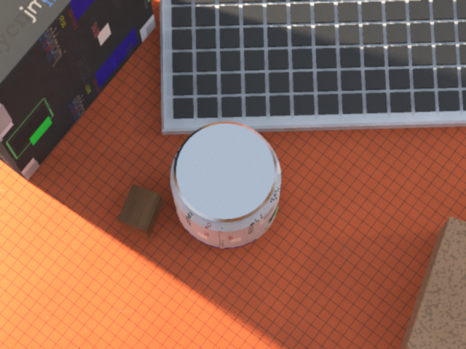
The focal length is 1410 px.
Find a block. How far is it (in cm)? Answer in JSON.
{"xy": [140, 211], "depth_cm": 107.0}
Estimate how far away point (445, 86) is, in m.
1.108
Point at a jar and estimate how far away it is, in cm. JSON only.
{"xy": [226, 185], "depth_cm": 101.1}
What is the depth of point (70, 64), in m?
1.013
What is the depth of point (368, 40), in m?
1.117
